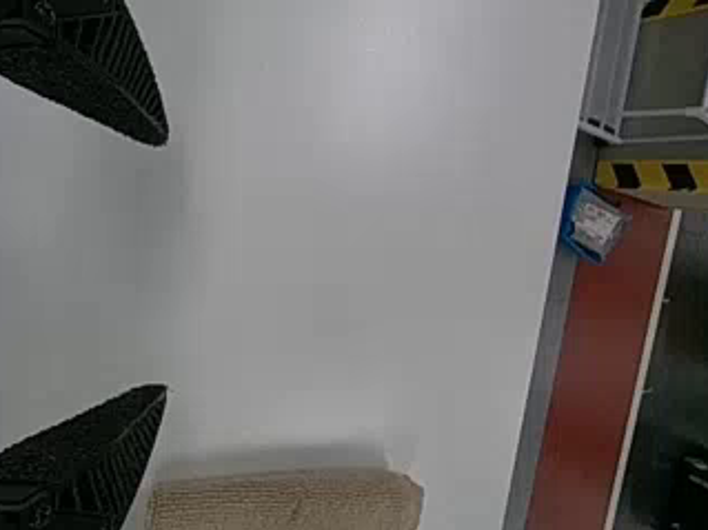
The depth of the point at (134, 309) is 22 cm.
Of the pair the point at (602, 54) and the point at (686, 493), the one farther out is the point at (686, 493).
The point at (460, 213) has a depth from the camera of 33 cm.
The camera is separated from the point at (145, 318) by 22 cm.
